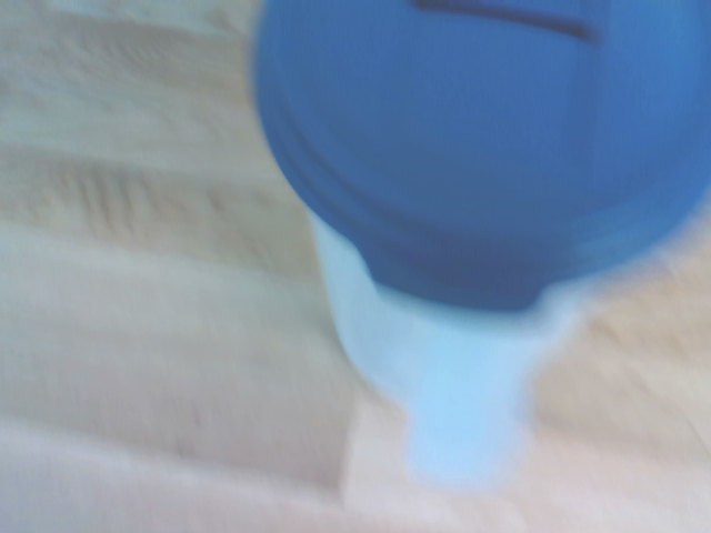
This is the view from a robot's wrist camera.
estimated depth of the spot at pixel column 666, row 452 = 335 millimeters
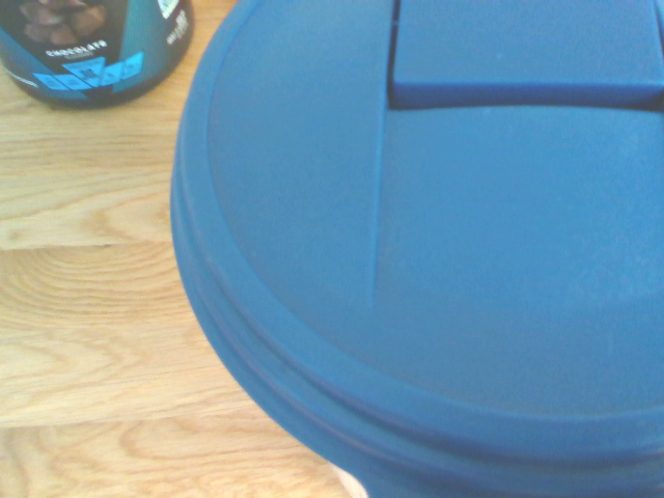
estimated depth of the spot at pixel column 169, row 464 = 302 millimeters
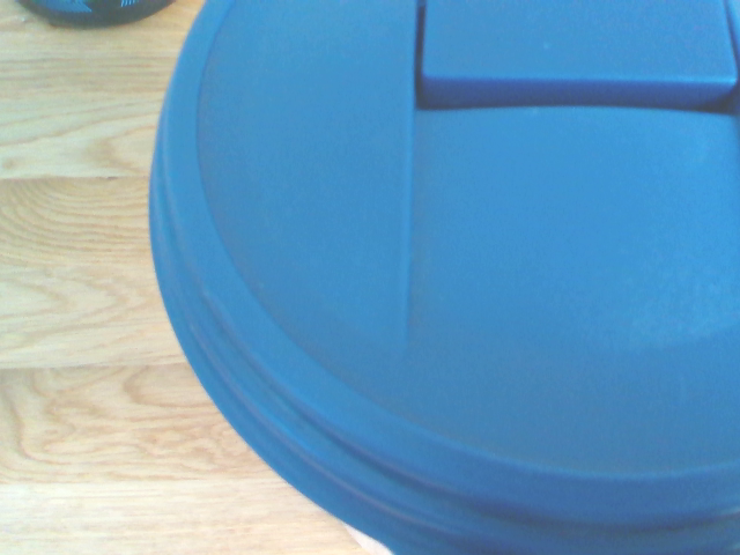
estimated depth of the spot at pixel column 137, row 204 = 350 millimeters
